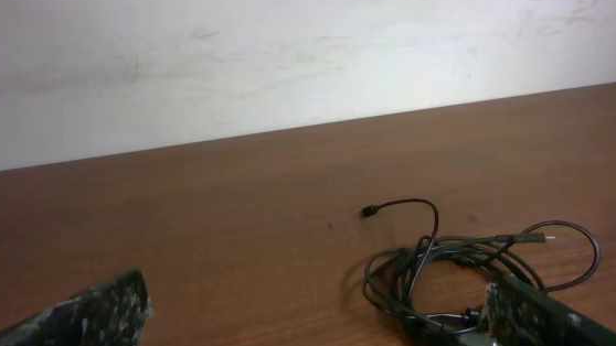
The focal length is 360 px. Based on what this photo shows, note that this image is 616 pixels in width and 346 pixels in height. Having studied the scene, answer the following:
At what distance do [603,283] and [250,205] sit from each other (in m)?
0.358

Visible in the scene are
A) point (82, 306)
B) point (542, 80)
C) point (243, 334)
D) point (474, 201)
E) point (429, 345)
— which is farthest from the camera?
point (542, 80)

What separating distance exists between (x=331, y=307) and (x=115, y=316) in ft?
0.786

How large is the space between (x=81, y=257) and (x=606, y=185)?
59.8 cm

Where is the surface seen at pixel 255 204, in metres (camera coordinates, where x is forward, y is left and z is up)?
(0.443, 0.063, -0.038)

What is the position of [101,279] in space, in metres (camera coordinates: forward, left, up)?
(0.356, 0.199, -0.103)

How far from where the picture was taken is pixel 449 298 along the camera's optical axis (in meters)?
0.296

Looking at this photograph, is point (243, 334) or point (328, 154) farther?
point (328, 154)

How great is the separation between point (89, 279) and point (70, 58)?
34.6 cm

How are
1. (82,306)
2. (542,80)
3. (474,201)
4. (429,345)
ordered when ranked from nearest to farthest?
(82,306), (429,345), (474,201), (542,80)

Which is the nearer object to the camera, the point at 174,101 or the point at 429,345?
the point at 429,345

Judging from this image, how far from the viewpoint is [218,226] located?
1.347 feet

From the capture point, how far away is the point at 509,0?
587mm

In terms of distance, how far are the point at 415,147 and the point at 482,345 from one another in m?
0.332

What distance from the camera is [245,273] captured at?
13.54 inches

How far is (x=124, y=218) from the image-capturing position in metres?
0.441

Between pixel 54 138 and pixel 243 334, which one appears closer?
pixel 243 334

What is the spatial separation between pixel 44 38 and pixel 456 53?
64.1 cm

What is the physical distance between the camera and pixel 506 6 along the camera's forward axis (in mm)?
590

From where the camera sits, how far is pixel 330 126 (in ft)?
2.061

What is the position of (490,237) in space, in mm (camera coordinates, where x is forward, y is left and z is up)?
(345, -180, -64)

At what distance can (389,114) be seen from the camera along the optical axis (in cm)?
65.1

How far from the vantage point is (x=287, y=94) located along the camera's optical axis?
23.84 inches
